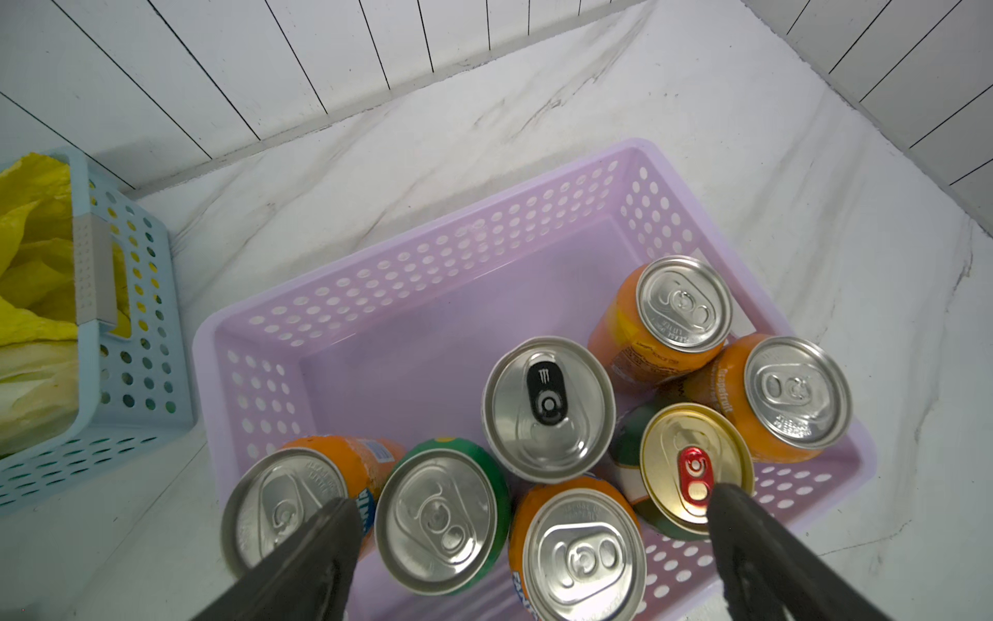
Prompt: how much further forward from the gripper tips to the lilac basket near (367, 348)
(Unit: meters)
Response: 0.178

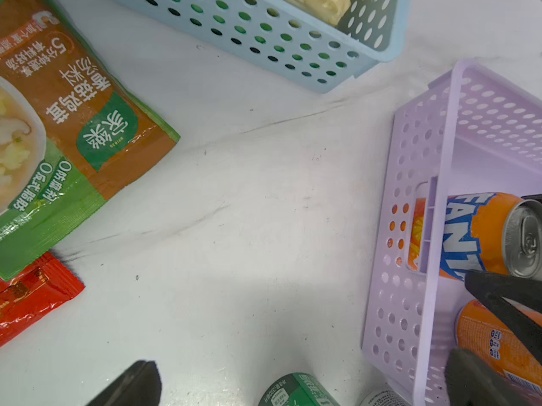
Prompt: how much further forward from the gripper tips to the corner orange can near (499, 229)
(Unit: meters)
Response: 0.099

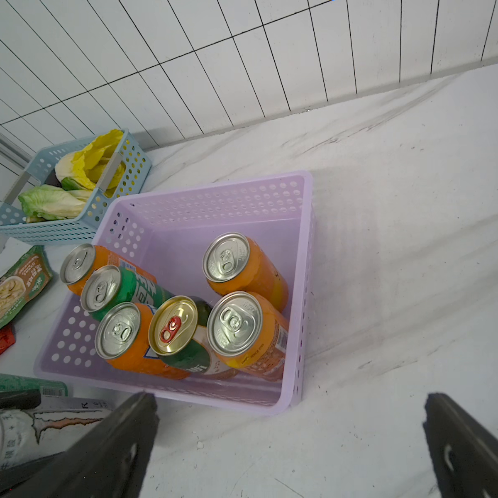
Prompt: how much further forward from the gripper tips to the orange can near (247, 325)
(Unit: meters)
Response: 0.127

